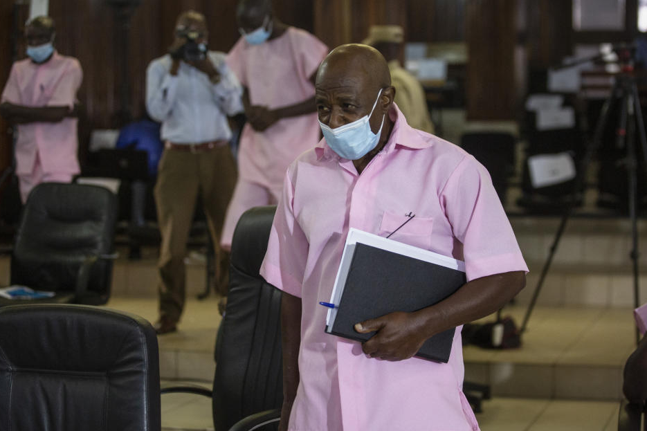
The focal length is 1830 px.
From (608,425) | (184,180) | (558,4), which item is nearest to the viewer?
(608,425)

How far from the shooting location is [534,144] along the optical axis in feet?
44.4

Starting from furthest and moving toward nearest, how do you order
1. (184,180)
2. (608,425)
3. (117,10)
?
(117,10) > (184,180) > (608,425)

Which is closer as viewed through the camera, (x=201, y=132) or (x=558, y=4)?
(x=201, y=132)

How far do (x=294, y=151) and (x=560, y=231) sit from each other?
1.34 m

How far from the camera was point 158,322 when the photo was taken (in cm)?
885

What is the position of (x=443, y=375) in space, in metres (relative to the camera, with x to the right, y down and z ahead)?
(0.22, 0.29, 3.31)

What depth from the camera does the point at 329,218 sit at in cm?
340

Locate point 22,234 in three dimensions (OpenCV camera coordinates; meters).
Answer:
(-1.36, 0.08, 8.23)

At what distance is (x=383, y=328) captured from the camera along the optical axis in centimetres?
314

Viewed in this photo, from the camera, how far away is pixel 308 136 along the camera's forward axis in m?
8.27

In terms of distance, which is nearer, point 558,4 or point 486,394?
point 486,394

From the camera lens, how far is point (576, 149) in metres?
13.5

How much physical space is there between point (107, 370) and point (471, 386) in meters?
3.99

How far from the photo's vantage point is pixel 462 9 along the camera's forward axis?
23.2m

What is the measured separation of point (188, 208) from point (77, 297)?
1.12m

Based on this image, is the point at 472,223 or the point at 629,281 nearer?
the point at 472,223

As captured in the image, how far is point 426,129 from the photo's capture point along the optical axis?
361 inches

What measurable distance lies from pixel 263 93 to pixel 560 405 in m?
1.92

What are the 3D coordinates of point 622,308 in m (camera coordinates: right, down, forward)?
(1.71, 0.53, 10.46)

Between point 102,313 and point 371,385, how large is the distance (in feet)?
2.36

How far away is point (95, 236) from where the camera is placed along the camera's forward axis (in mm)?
8116

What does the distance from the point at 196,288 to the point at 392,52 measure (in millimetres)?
3014
